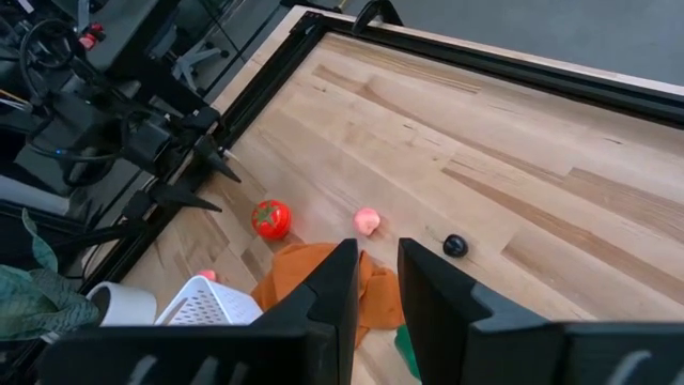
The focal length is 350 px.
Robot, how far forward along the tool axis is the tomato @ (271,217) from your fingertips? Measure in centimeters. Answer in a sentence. Moving straight along its axis, the tool tip reaches the level of the tomato @ (271,217) after 33 centimeters.
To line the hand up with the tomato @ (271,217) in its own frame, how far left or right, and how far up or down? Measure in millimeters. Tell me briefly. You'd move 116 millimeters to the left and 141 millimeters down.
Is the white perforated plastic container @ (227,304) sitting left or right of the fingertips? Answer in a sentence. Relative to the gripper, the white perforated plastic container @ (227,304) is on the left.
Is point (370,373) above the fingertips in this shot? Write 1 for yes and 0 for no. 0.
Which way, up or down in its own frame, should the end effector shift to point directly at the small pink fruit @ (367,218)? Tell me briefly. It's down in the gripper's frame.
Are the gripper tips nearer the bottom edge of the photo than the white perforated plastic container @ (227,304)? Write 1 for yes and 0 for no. 0.
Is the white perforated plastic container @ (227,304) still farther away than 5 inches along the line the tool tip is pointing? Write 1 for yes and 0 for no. 1
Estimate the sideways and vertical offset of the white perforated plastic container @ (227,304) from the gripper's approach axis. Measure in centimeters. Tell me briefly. Shift 14 centimeters to the left and 19 centimeters down.
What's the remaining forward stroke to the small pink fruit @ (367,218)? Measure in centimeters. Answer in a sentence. The remaining forward travel before the fingers are even with the small pink fruit @ (367,218) is 29 centimeters.
